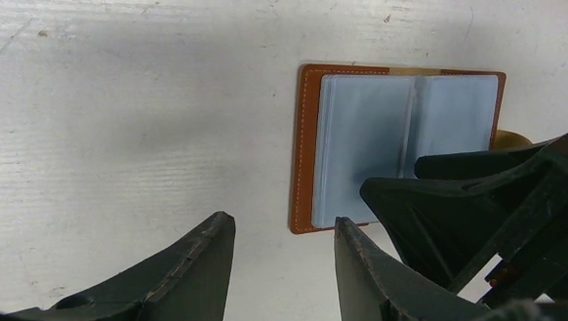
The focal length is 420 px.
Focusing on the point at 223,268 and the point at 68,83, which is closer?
the point at 223,268

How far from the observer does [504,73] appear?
296 millimetres

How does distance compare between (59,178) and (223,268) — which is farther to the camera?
(59,178)

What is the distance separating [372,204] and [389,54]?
0.094 meters

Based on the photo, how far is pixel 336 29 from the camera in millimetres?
243

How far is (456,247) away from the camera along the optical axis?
0.655ft

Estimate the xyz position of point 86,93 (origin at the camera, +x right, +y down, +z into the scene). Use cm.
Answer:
(-9.4, -3.2, 20.4)

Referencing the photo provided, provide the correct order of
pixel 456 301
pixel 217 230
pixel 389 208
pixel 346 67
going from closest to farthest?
pixel 456 301 → pixel 217 230 → pixel 389 208 → pixel 346 67

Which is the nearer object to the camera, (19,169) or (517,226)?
(517,226)

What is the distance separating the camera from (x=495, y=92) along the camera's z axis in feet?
0.958

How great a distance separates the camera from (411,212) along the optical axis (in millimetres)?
219

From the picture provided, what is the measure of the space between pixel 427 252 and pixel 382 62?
11.8 cm

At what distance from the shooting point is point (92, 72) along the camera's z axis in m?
0.203

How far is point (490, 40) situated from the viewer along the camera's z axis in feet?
0.942

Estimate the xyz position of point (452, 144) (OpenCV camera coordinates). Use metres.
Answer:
(0.116, -0.011, 0.287)

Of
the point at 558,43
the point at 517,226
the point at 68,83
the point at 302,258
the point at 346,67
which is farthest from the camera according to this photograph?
the point at 558,43

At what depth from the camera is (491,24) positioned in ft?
0.929

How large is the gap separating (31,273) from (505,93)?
1.062 feet

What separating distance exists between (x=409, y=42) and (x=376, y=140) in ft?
0.211

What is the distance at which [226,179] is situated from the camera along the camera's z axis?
0.243 meters

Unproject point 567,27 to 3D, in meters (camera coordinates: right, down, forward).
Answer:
(0.213, -0.100, 0.311)

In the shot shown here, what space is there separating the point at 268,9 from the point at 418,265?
0.157 metres
